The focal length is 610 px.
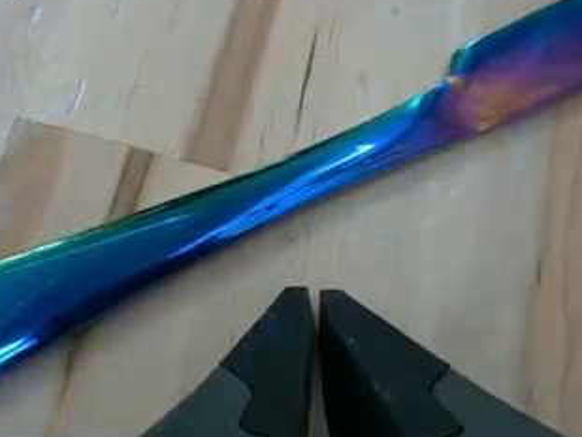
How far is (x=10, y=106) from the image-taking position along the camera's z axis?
122 millimetres

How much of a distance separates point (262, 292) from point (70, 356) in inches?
1.45

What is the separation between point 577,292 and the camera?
0.401 feet

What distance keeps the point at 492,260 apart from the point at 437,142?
1.01 inches

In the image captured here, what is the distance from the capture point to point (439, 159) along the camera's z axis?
0.417ft

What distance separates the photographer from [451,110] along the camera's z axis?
0.124m

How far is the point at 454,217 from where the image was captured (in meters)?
0.124

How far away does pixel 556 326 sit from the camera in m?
0.120

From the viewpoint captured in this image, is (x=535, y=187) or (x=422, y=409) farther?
(x=535, y=187)

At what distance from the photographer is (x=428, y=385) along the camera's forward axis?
71 mm

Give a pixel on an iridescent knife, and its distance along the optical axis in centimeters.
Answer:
(309,178), 11.7 centimeters

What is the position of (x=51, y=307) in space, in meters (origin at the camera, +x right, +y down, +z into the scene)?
(-0.042, 0.016, 0.104)

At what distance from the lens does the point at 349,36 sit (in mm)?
135

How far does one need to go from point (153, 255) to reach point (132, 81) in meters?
0.040

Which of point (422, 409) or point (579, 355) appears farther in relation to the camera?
point (579, 355)

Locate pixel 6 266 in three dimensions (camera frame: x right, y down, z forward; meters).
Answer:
(-0.051, 0.009, 0.106)

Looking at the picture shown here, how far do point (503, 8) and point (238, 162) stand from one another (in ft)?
0.236
